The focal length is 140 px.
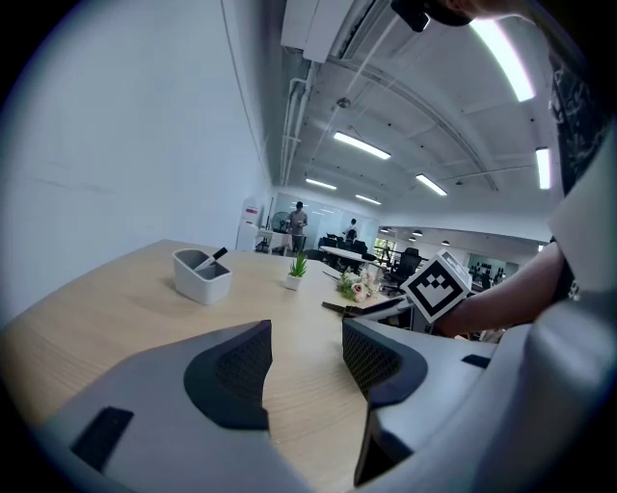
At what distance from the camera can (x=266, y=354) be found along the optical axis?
0.08 meters

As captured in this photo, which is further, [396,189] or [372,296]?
[396,189]

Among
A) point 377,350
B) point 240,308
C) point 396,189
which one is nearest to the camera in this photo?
point 377,350

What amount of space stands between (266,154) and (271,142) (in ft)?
1.35

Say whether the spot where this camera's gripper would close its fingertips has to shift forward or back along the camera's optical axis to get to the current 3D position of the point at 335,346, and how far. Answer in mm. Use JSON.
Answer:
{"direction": "forward", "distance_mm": 132}

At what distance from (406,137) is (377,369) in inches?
169.95

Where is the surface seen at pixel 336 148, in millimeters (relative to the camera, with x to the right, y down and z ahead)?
(896, -3051, 3914)

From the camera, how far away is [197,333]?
0.601ft

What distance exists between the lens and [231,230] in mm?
2016

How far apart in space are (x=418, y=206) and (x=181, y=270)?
6.11m

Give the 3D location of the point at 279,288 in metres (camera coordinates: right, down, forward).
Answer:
(-0.090, 0.129, 0.447)

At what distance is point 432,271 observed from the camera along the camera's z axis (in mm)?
151

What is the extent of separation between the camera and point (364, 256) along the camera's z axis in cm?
205.3

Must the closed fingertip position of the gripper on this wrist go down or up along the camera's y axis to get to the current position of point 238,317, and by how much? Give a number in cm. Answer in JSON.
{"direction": "down", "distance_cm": 8.7}

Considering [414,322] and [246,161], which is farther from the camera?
[246,161]

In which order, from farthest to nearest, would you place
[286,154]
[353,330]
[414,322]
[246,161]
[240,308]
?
[286,154] → [246,161] → [240,308] → [414,322] → [353,330]

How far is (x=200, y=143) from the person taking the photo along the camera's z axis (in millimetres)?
756

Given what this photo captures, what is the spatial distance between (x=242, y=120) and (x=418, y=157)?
428.4cm

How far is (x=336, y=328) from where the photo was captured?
0.30m

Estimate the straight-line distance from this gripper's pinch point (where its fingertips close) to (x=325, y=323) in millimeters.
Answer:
240

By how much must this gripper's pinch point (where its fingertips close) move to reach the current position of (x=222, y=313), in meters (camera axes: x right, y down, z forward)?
(-0.180, 0.079, 0.145)

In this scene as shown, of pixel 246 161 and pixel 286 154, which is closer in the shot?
pixel 246 161

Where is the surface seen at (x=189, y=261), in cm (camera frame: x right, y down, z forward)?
(-30.2, 3.5, 31.2)

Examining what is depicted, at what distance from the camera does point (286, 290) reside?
447mm

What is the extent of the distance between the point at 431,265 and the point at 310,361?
8.81 inches

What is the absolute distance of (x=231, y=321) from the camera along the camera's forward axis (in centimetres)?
24.4

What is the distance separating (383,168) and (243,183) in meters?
4.45
